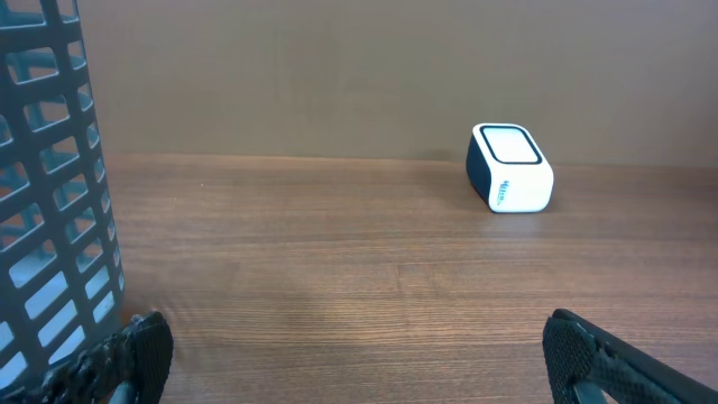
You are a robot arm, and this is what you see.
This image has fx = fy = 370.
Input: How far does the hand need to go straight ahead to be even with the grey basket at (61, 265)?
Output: About 9.6 cm.
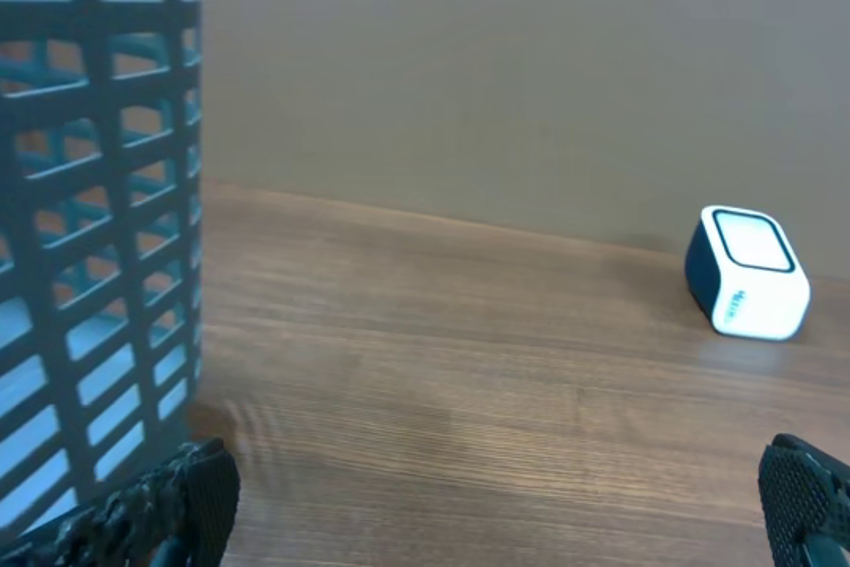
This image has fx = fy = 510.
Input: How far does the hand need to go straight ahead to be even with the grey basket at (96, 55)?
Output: About 9.6 cm.
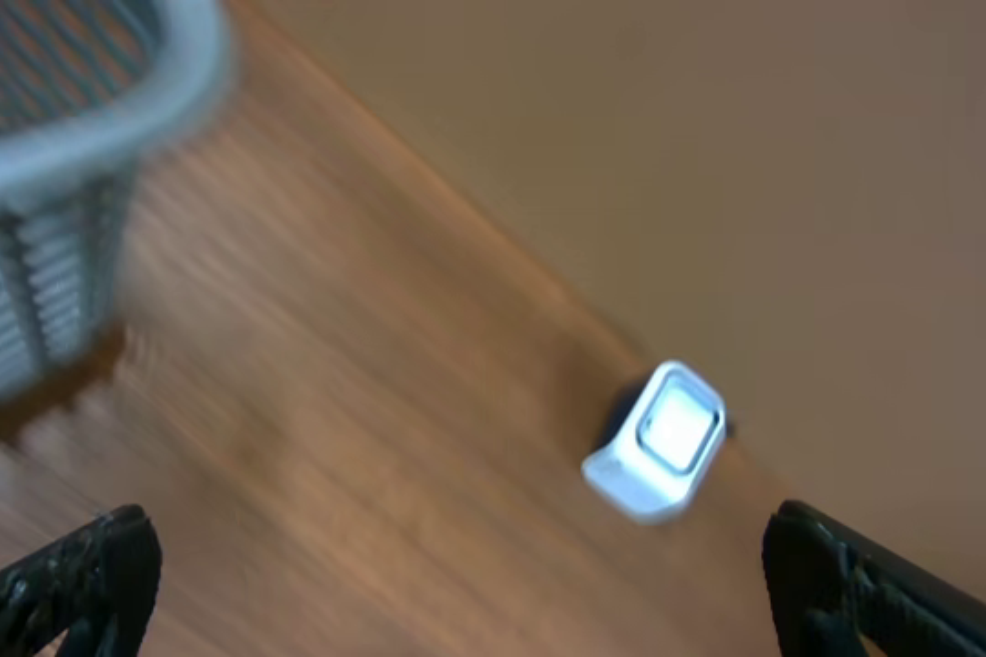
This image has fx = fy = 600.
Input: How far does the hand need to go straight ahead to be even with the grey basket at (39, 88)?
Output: About 28.3 cm.
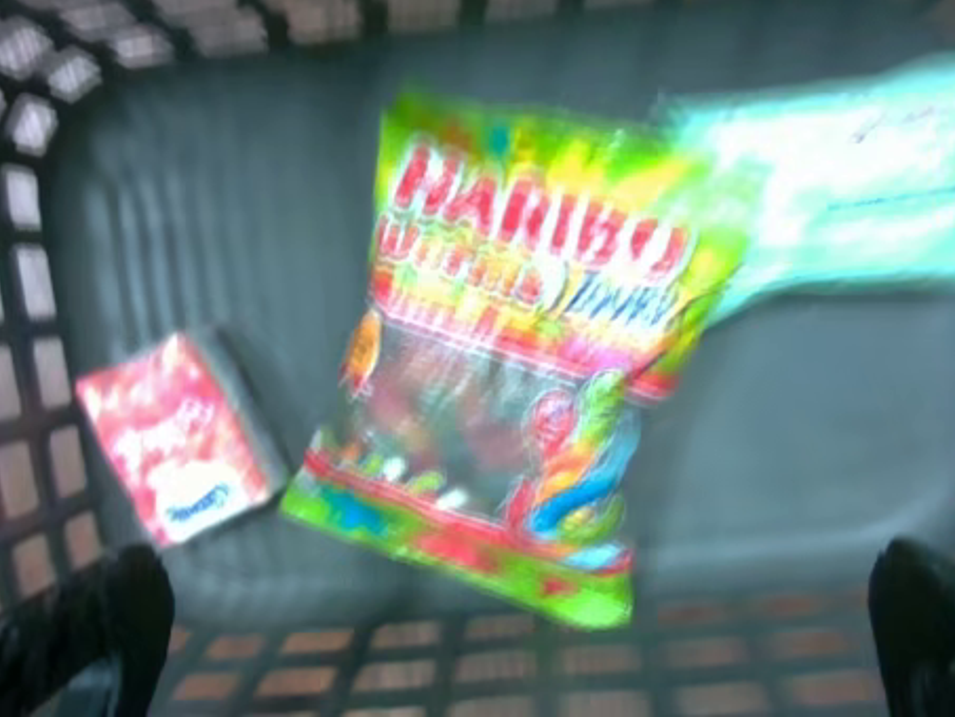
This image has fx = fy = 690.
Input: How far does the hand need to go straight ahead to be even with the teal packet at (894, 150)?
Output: About 17.5 cm.
